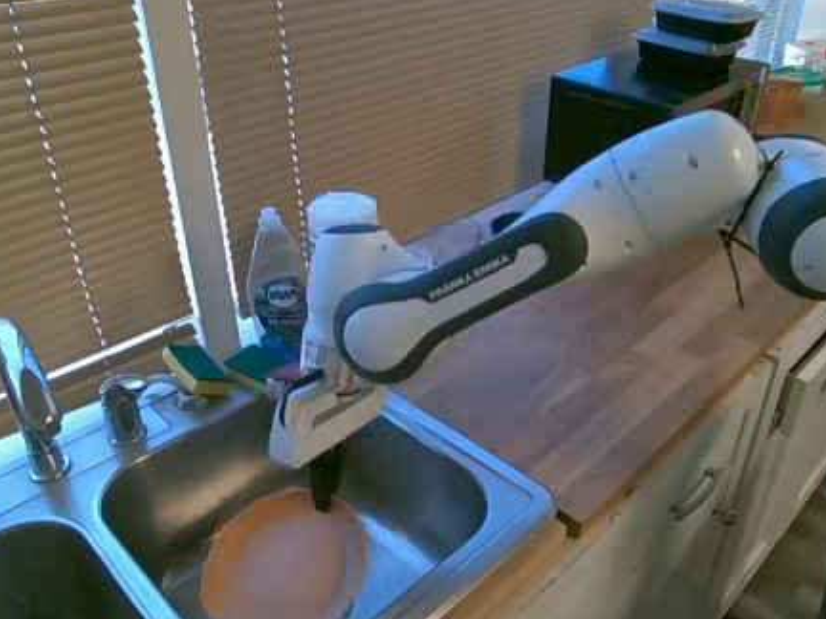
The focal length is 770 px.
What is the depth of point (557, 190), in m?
0.722
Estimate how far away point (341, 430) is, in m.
0.896
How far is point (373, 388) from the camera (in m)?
0.954
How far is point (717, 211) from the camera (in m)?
0.707
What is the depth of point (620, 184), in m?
0.697
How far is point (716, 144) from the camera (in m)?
0.672
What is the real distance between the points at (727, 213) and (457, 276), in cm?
25.9
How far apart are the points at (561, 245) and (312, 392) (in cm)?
32.1
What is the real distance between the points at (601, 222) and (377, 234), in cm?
24.5
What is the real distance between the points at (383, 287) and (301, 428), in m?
0.194
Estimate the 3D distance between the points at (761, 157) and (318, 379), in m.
0.498
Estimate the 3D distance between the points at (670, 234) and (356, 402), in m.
0.411
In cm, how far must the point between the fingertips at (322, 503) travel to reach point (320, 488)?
3.0
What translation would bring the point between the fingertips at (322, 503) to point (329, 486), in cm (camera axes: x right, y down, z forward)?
1.1, -2.6, -1.8
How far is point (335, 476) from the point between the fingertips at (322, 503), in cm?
4.1
